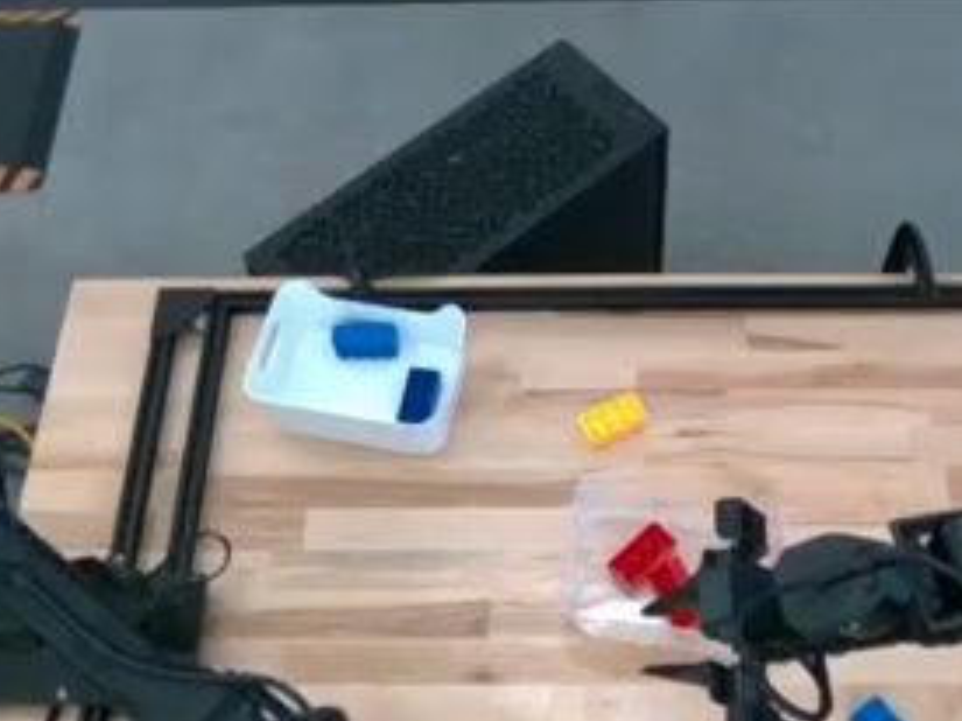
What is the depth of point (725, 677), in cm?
78.1
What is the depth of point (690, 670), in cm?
79.9
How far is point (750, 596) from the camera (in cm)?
73.0
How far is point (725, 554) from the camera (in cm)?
80.6
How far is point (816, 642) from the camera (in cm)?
75.4
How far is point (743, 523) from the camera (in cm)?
80.2
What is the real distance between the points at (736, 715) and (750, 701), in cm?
1.3
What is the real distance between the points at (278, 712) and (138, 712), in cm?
8.7
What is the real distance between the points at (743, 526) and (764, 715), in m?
0.13
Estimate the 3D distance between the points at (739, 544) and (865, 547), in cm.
15.3
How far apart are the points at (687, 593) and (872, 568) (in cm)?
18.9
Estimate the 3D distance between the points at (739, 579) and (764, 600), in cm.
2.5
